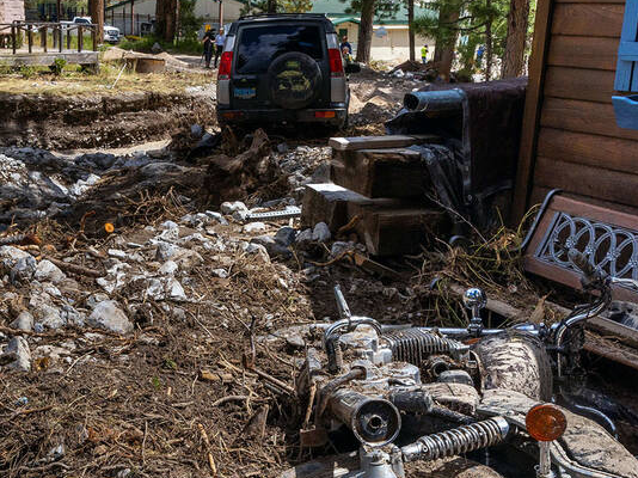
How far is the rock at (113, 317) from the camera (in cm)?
546.9
